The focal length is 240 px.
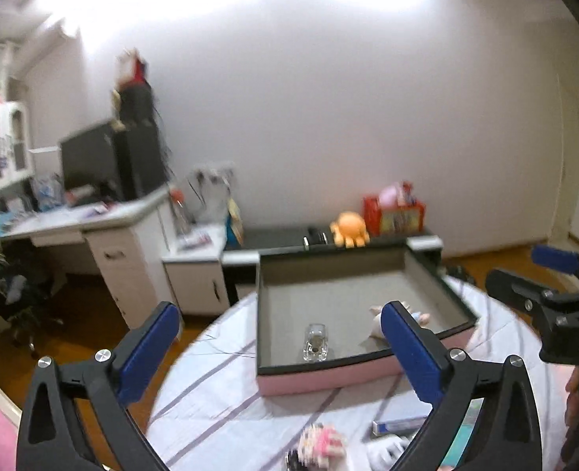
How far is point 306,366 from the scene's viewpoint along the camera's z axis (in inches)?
8.41

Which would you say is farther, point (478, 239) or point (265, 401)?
point (478, 239)

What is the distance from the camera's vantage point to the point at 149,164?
102.6 cm

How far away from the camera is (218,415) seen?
0.200m

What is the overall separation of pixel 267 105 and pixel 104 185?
1.058 metres

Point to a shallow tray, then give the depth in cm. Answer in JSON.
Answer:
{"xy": [363, 376], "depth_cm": 22.7}

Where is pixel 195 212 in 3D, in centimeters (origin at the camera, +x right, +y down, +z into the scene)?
(-54.8, -13.3, 133.7)

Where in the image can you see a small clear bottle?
(315,343)

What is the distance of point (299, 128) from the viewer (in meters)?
1.201

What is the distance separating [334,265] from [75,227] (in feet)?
3.606

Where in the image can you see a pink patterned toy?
(321, 442)

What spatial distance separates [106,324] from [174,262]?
2.501ft

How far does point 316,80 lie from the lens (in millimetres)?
1094

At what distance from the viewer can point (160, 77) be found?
39.70 inches

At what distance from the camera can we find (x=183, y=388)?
229 millimetres

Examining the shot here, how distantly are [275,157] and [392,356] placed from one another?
1188 millimetres

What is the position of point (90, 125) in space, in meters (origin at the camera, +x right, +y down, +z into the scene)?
(-1.275, -0.712, 1.055)

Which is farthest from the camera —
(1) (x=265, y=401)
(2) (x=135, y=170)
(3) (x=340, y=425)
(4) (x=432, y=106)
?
(4) (x=432, y=106)

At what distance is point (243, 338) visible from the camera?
312 mm

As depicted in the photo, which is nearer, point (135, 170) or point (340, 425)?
point (340, 425)
